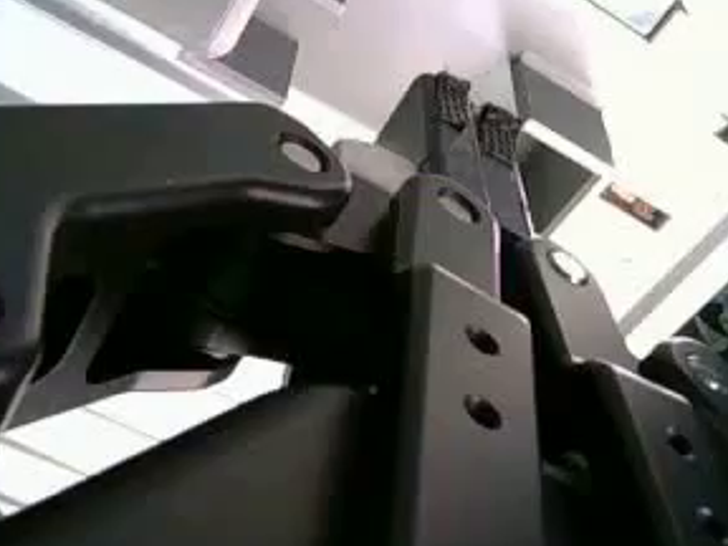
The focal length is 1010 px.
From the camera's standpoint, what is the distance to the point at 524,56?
0.328 m

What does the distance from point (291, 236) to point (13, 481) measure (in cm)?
39.4

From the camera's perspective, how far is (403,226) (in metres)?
0.121

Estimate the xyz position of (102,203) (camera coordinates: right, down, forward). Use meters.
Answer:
(-0.024, -0.006, 0.094)

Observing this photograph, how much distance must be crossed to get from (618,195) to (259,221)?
0.892 ft

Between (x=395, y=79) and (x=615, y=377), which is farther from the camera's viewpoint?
(x=395, y=79)

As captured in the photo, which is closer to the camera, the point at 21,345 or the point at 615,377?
the point at 21,345

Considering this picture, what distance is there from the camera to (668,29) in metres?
0.307

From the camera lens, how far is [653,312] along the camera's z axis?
38.4 cm

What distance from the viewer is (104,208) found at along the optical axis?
0.094 meters

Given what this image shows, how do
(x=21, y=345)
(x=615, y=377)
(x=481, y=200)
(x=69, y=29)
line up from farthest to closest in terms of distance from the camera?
1. (x=69, y=29)
2. (x=481, y=200)
3. (x=615, y=377)
4. (x=21, y=345)

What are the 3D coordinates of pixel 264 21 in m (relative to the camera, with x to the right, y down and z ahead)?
(-0.031, -0.079, 0.326)

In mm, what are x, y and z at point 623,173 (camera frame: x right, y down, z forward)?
(91, -35, 359)

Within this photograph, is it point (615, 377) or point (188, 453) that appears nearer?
point (188, 453)

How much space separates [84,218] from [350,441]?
0.031m

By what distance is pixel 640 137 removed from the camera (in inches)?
13.80

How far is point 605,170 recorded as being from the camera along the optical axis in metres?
0.304

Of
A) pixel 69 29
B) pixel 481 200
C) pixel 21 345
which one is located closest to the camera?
pixel 21 345

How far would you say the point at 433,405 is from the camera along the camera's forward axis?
0.088 m

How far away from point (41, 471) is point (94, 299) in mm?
389

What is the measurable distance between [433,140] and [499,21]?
17.9 centimetres

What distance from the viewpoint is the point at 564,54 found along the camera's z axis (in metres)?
0.330

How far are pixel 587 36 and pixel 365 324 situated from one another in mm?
238
